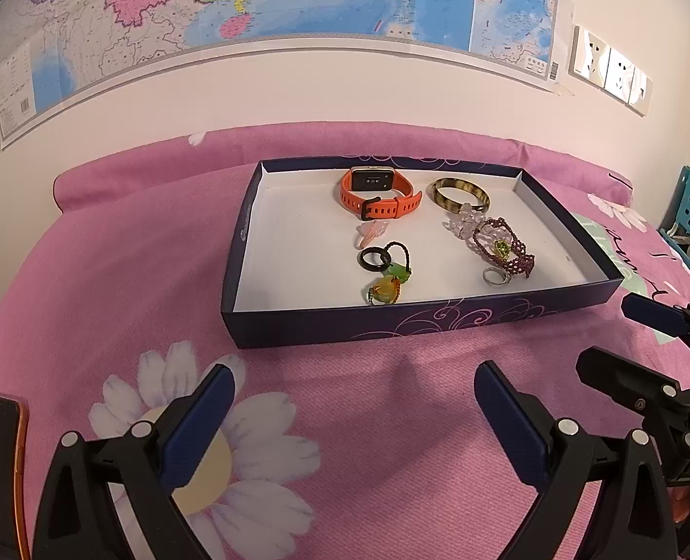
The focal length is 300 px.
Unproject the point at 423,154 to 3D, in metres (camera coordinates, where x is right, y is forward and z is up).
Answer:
(0.097, 0.340, 0.157)

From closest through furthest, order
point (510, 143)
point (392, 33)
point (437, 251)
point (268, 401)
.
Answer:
1. point (268, 401)
2. point (437, 251)
3. point (392, 33)
4. point (510, 143)

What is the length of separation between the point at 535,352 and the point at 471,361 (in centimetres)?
4.9

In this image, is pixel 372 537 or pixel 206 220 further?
pixel 206 220

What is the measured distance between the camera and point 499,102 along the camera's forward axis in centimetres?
31.3

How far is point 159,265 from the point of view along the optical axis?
0.20 m

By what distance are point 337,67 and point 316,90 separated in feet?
0.12

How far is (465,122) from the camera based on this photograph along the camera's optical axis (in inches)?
13.21

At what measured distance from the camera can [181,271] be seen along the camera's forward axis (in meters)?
0.20

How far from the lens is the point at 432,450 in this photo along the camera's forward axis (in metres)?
0.12

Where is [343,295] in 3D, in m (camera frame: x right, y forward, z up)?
(-0.001, 0.187, -0.010)

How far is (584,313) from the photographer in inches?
7.11

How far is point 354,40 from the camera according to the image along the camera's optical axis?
257mm

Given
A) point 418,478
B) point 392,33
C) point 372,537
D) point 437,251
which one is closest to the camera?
point 372,537

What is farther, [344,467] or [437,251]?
[437,251]

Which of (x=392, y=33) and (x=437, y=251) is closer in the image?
(x=437, y=251)

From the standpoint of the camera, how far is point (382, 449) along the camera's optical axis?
122 millimetres

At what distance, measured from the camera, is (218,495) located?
3.92 inches

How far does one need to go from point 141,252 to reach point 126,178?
0.625ft

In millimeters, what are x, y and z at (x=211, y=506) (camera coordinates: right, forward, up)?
(-60, 95, -101)

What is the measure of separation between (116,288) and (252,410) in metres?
0.15

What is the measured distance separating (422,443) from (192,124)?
1.303 ft

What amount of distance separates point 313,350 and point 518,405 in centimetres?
11.0
